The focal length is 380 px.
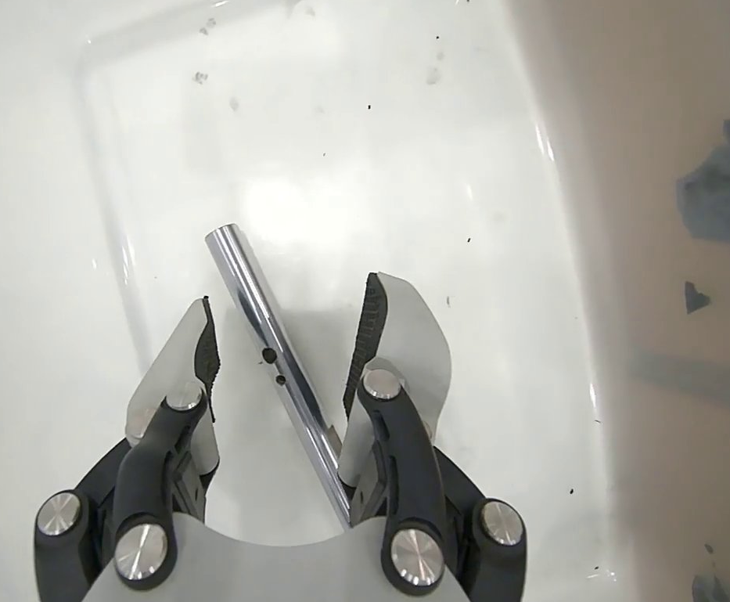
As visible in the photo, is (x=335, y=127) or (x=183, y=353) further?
(x=335, y=127)

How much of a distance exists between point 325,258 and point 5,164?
14.7 centimetres

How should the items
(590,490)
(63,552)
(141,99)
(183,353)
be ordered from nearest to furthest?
(63,552)
(183,353)
(141,99)
(590,490)

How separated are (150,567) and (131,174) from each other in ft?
0.480

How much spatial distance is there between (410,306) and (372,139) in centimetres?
8.3

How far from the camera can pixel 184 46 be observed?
0.466 feet

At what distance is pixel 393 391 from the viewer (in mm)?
82

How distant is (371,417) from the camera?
8.0 centimetres

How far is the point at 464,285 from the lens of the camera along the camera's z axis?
15.5cm

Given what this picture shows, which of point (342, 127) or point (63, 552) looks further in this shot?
point (342, 127)

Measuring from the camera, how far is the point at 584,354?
0.159 meters

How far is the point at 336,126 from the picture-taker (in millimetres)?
148

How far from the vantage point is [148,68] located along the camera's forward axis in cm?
14.1

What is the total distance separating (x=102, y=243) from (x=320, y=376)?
107 mm

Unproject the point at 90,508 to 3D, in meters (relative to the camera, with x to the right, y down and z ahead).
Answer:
(-0.050, 0.038, 0.061)

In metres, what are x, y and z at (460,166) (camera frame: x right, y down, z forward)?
(0.035, -0.051, 0.153)

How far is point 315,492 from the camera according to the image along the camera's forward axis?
153 mm

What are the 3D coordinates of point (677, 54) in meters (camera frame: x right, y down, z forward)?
(0.082, -0.064, 0.106)

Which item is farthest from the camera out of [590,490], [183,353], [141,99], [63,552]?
[590,490]

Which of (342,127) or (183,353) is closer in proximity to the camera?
(183,353)

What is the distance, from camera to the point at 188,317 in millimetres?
102

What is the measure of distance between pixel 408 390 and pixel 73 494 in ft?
0.229

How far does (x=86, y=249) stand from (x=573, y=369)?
0.670 feet
